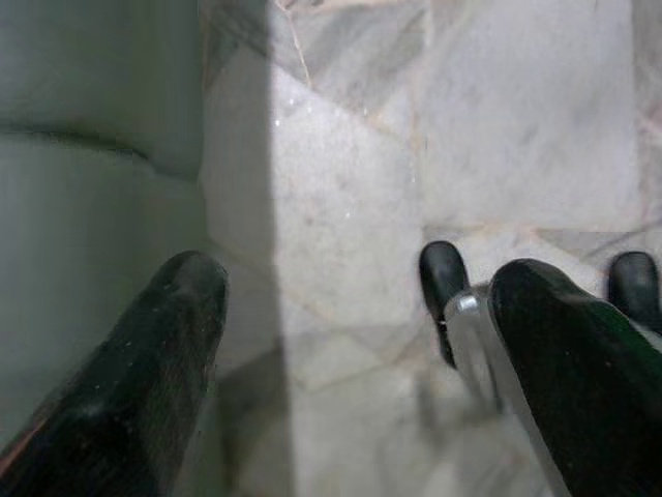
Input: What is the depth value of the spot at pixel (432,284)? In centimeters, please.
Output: 62
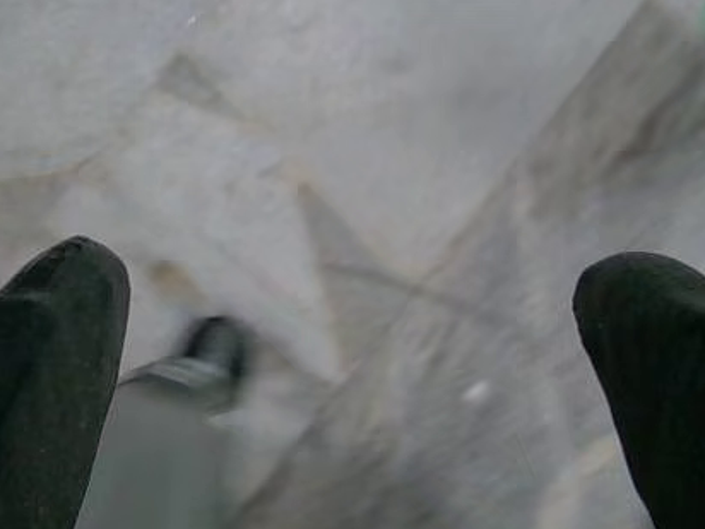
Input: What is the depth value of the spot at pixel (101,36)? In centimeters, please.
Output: 62
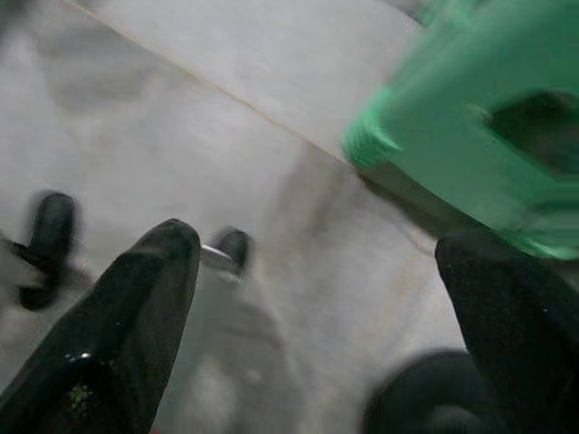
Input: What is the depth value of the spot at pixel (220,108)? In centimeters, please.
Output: 64
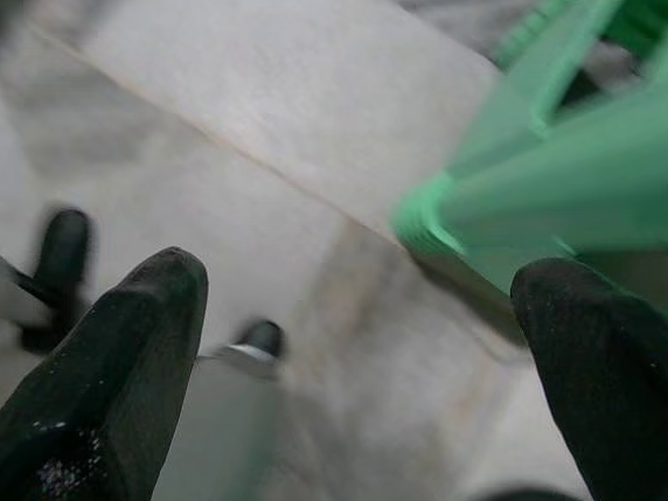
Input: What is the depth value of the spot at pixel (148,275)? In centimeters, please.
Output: 8
